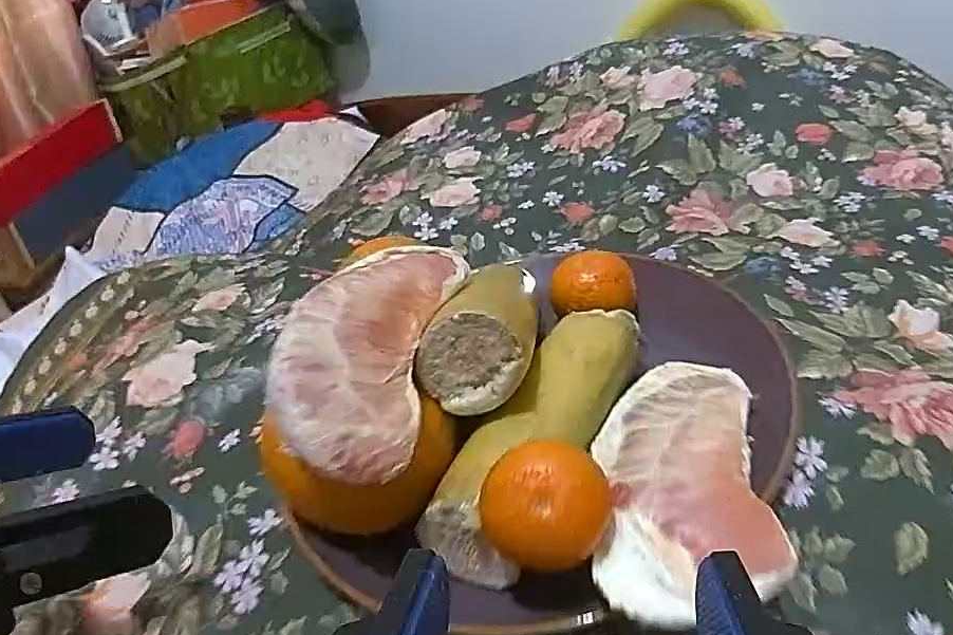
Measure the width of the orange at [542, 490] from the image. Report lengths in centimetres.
Roughly 3.4 centimeters.
